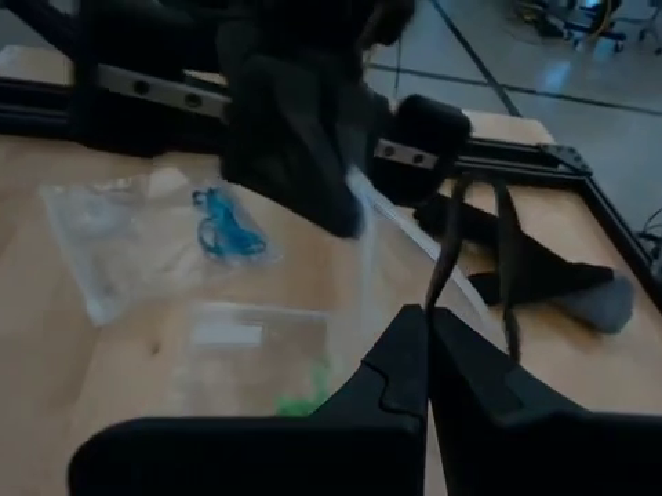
depth of the spot at (392,164) ... 10.2 in
farther one between the spot at (233,276) and the spot at (636,272) ... The spot at (636,272)
farther object (the spot at (444,188) | the spot at (213,383)) ... The spot at (444,188)
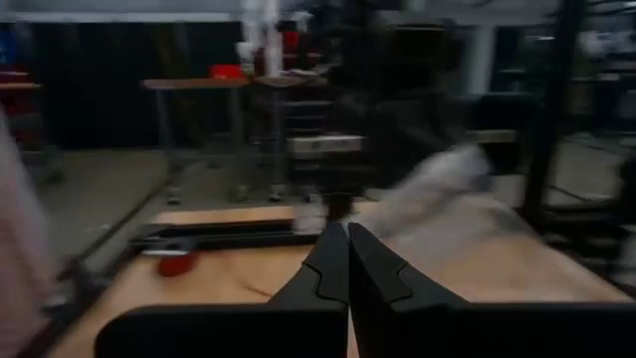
depth of the spot at (460,100) ... 8.5 in
farther one between the spot at (105,118) and the spot at (465,176) ... The spot at (105,118)
farther object (the spot at (151,20) | the spot at (262,71)) ... The spot at (151,20)
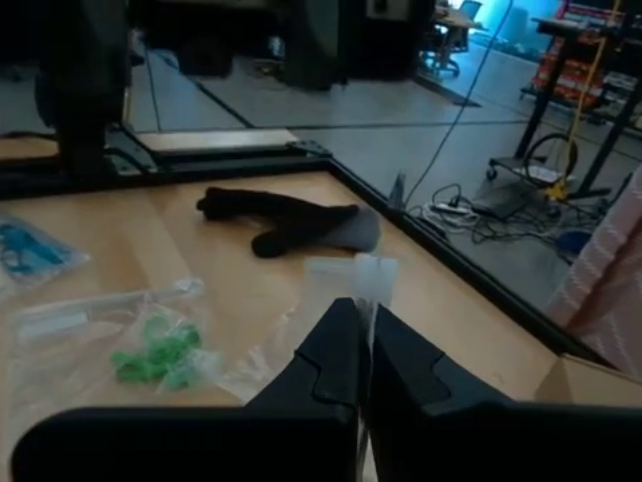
depth of the spot at (183,95) ... 128.3 in
farther one between the spot at (490,24) and the spot at (439,147) ... The spot at (490,24)
farther object (the spot at (207,328) | the spot at (618,72)) ... The spot at (618,72)
